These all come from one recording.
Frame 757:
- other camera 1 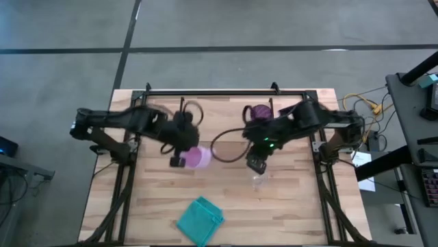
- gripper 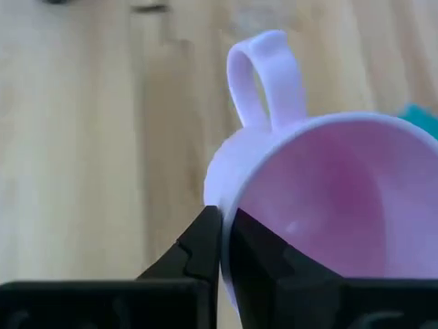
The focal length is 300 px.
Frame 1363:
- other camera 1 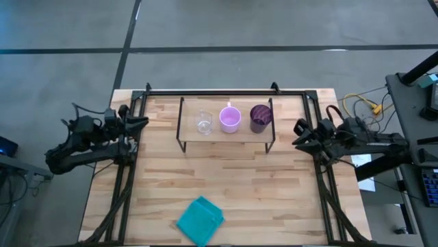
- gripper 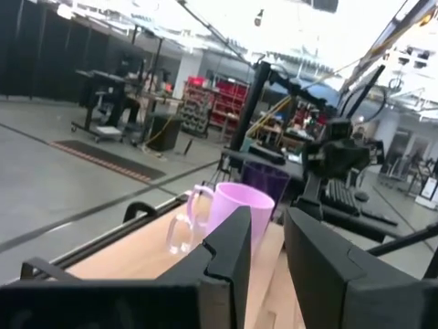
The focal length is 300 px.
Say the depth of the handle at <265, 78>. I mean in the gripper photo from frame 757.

Approximately 11.5 cm

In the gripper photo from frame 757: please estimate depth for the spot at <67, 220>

Approximately 39.7 cm

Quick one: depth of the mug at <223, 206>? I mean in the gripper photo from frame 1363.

Approximately 38.7 cm

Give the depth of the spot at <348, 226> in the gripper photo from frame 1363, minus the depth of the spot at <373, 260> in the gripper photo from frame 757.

95.9 cm

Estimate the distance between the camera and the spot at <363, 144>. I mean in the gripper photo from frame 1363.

Approximately 56.2 cm

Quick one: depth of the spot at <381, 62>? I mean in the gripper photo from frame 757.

Approximately 42.5 cm

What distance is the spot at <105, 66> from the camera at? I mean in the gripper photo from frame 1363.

Approximately 526.7 cm

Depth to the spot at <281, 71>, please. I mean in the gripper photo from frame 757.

Approximately 11.4 cm

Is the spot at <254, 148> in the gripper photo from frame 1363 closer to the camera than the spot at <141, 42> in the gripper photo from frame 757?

No

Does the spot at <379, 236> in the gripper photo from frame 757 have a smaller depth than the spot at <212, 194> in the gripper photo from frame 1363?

Yes

